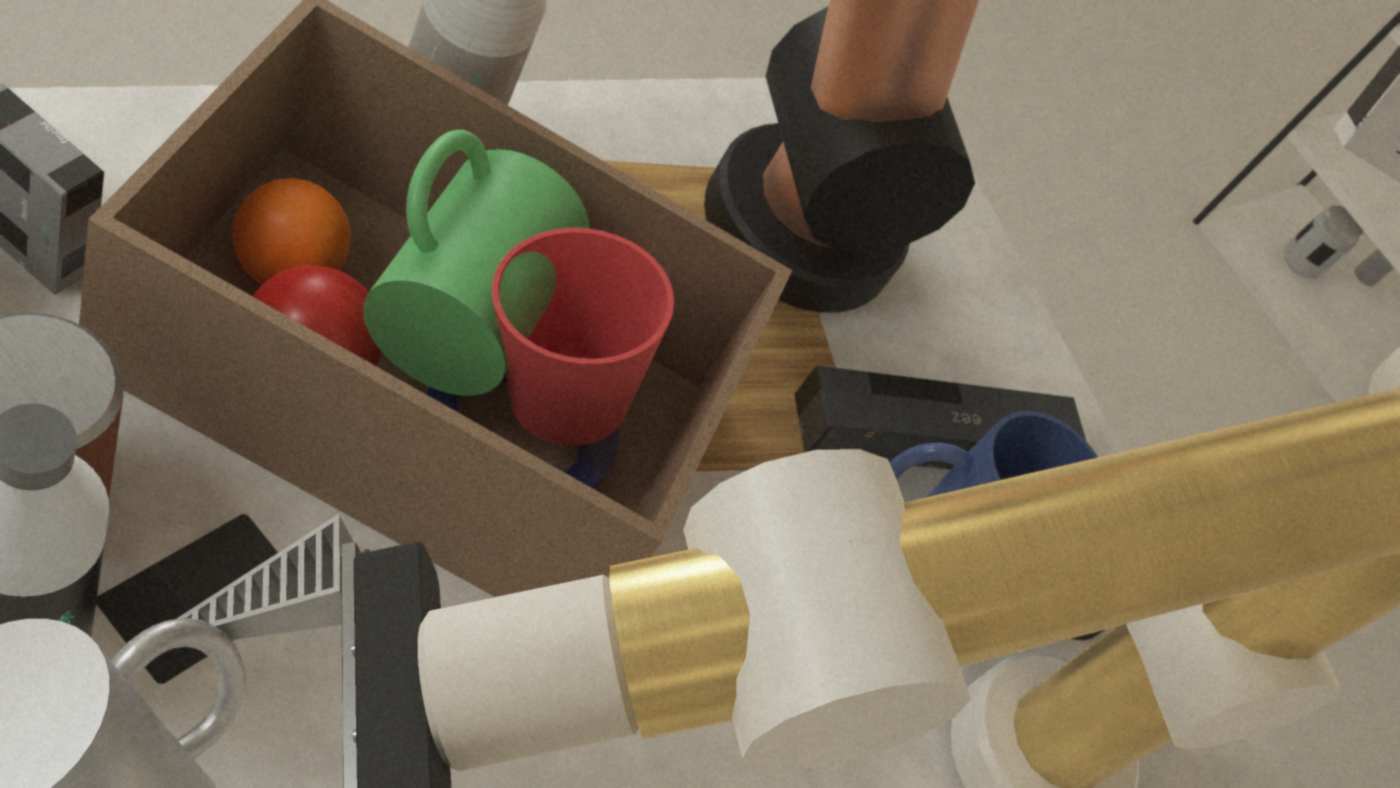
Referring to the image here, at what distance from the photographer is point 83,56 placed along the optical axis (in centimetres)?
186.2

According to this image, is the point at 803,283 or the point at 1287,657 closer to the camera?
the point at 1287,657

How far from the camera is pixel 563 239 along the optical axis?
2.570ft

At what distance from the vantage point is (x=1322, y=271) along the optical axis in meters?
2.500

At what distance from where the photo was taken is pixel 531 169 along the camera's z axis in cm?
79.9

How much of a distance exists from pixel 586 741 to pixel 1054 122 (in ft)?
7.114

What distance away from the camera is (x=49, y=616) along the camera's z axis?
0.627 meters

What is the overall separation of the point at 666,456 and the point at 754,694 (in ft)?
1.225

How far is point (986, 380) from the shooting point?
3.368 ft

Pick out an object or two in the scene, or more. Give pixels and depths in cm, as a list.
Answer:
- mug [97,710]: 48.9 cm

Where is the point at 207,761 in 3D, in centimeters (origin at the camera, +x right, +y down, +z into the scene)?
(-22.7, 16.9, 70.4)

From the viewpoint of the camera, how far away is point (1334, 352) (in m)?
2.440

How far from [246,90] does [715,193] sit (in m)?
0.322

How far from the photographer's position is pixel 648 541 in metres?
0.717

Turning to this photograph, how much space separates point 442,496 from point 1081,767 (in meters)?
0.363

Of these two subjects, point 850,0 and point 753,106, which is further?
point 753,106

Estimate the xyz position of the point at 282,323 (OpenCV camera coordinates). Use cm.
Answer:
(-19.2, -3.2, 70.2)

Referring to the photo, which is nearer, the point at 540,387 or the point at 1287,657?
the point at 1287,657
